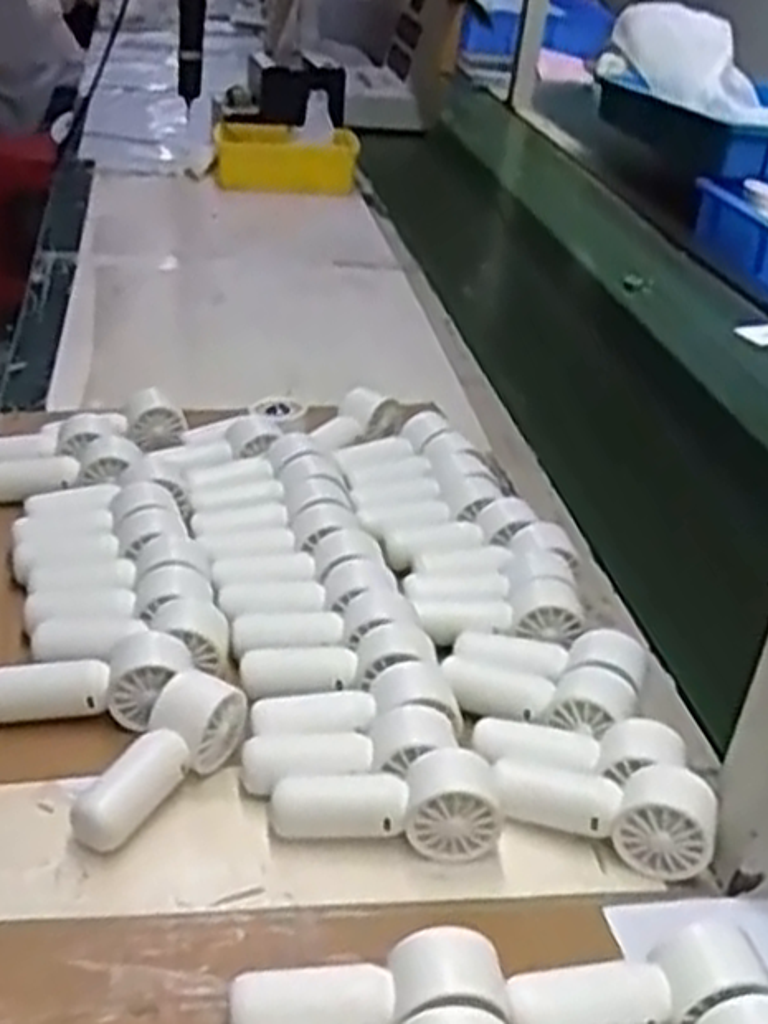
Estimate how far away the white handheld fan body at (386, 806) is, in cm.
57.2
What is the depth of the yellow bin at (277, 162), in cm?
169.2
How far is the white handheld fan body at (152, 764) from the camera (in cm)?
58.8
